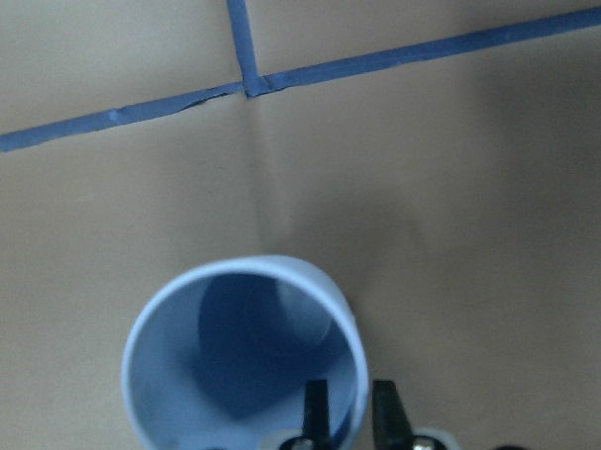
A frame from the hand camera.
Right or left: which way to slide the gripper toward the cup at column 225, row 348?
left

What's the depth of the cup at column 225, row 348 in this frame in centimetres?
approximately 19.9 cm

